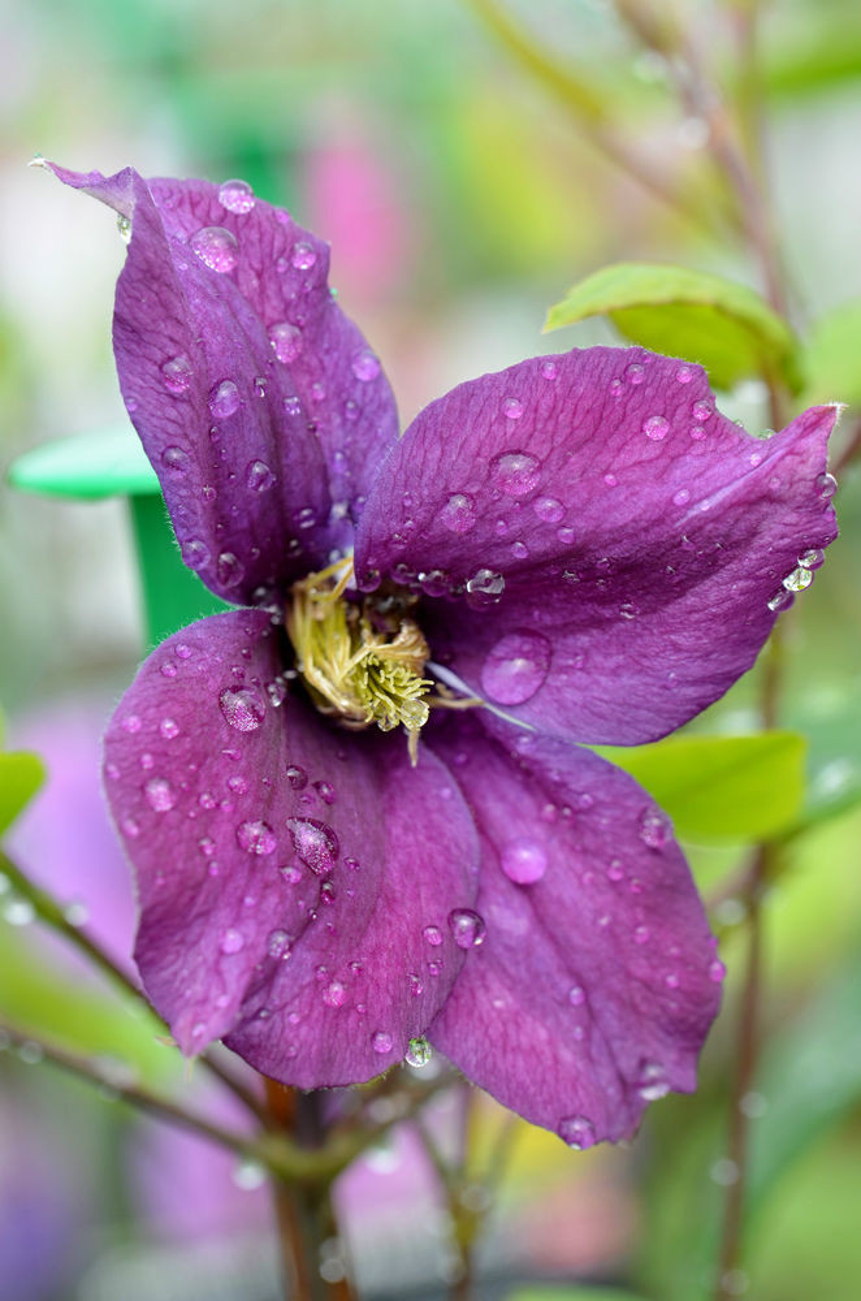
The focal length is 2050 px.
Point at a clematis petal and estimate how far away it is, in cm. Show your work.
Location: (598, 539)
Edges: (360, 535), (833, 539)
Apparent size = √((833 - 360)² + (539 - 535)²) = 473 px
Physical size ≈ 4.2 cm
Distance = focal length × physical size / apparent size = 2050 × 4.2 / 473 = 18.2 cm
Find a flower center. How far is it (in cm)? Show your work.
Location: (360, 651)
Edges: (308, 575), (415, 742)
Apparent size = √((415 - 308)² + (742 - 575)²) = 198 px
Physical size ≈ 1.9 cm
Distance = focal length × physical size / apparent size = 2050 × 1.9 / 198 = 19.7 cm
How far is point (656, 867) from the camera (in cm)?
19.2
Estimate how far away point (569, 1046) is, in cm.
18.7
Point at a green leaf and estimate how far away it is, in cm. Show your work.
Location: (688, 319)
Edges: (574, 285), (797, 353)
Apparent size = √((797 - 574)² + (353 - 285)²) = 233 px
Physical size ≈ 2.4 cm
Distance = focal length × physical size / apparent size = 2050 × 2.4 / 233 = 21.1 cm
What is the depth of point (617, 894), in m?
0.192
